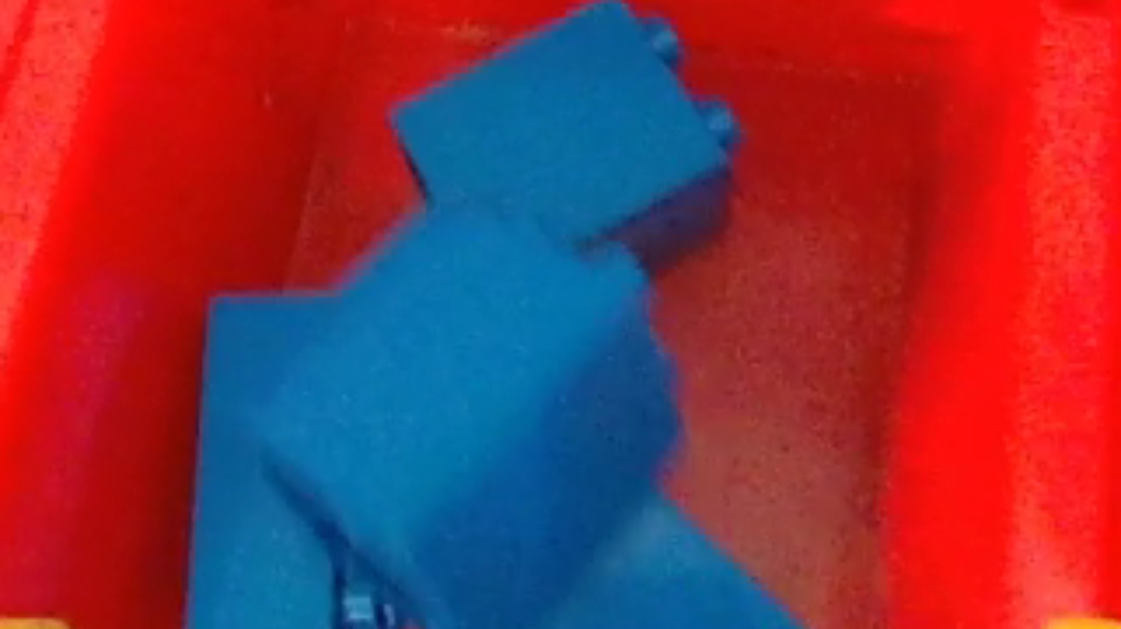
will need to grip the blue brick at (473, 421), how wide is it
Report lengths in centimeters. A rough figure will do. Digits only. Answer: 5
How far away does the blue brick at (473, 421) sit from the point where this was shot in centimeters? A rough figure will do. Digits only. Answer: 16
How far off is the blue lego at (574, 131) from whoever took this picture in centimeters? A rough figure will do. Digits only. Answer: 19
